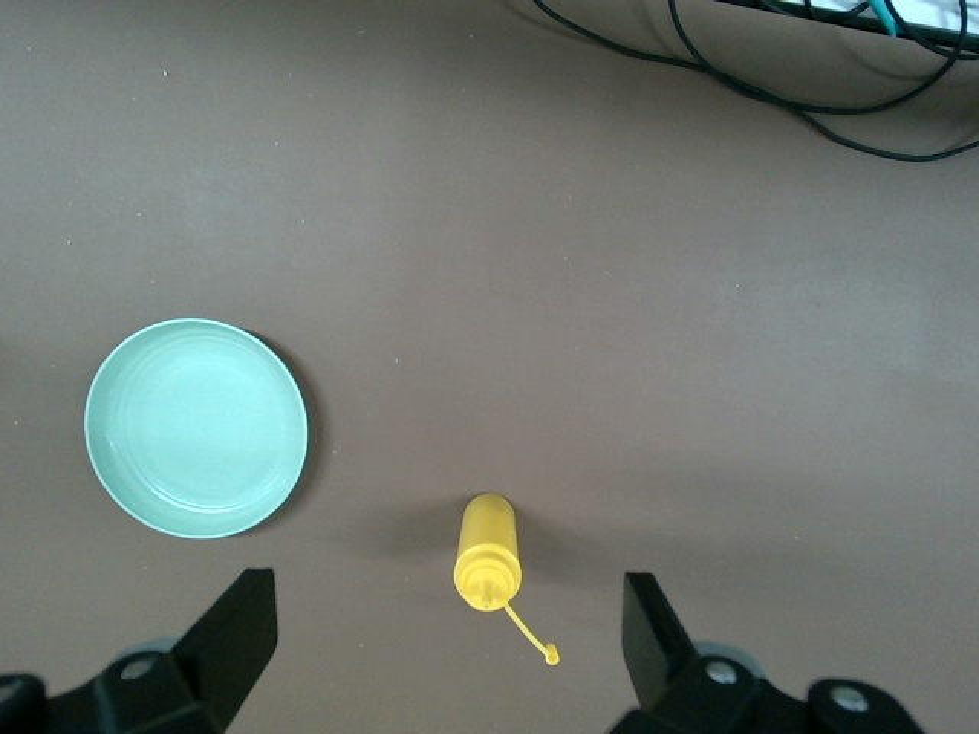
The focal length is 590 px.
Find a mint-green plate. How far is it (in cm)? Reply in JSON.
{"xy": [195, 413], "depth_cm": 53.9}
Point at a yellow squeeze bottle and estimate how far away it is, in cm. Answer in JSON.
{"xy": [487, 574], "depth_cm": 40.8}
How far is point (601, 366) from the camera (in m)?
0.541
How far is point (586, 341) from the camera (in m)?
0.540
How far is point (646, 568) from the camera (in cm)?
55.7
